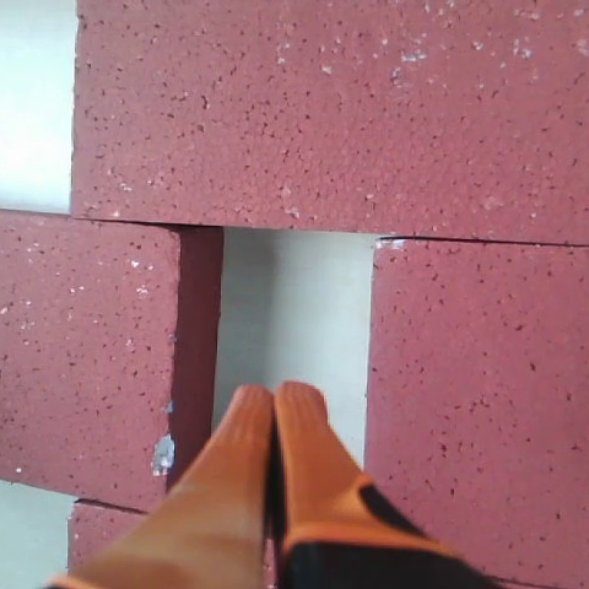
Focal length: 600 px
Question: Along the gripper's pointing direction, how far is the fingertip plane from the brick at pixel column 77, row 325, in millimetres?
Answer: around 134mm

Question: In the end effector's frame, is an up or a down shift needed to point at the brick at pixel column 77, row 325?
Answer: down

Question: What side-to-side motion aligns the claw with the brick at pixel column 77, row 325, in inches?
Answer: left by 3.3in

